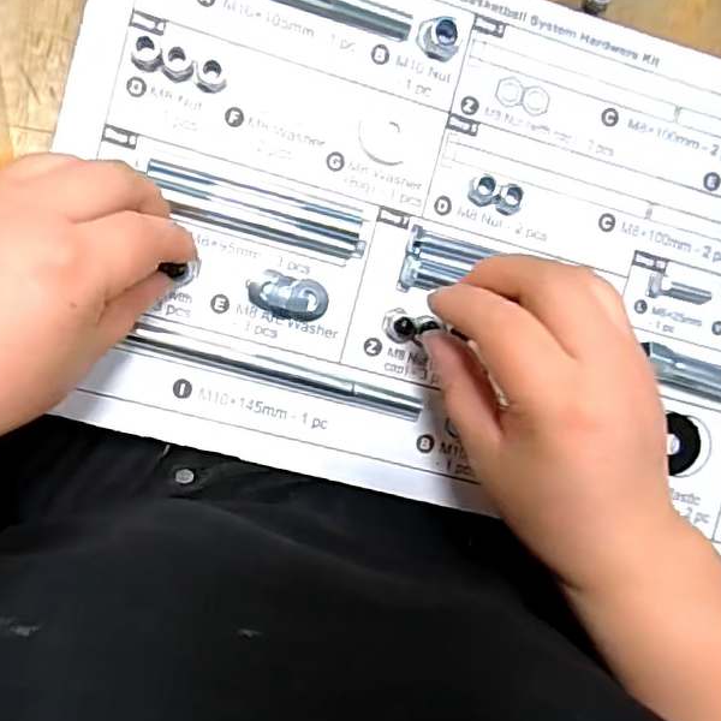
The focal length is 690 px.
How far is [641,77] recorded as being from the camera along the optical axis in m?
0.335

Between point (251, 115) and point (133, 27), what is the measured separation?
0.198 feet

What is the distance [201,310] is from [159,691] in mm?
178

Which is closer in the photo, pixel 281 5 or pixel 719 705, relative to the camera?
pixel 719 705

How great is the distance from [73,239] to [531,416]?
16.2cm

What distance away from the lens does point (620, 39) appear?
33.2 centimetres

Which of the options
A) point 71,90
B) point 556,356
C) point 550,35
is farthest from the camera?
point 550,35

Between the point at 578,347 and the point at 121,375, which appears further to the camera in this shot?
the point at 121,375

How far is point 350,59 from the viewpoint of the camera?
0.313 metres

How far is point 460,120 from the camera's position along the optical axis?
12.75 inches

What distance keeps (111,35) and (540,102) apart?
0.195m

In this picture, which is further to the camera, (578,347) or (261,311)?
(261,311)

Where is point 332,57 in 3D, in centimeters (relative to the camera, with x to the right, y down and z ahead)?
(-1.3, -13.7, 31.1)

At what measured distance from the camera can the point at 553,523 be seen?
252 millimetres

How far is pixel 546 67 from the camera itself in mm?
327

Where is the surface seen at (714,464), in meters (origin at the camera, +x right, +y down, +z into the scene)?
(0.178, 0.052, 0.351)

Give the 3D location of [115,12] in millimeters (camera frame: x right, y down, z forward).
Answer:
(-104, -148, 292)

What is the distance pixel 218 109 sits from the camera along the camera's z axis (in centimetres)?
30.4

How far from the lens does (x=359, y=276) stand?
0.321 metres

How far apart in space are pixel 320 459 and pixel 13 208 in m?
0.169

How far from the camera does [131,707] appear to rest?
0.533 feet

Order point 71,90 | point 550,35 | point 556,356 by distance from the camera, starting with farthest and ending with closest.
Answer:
point 550,35 → point 71,90 → point 556,356

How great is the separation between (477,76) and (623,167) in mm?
83
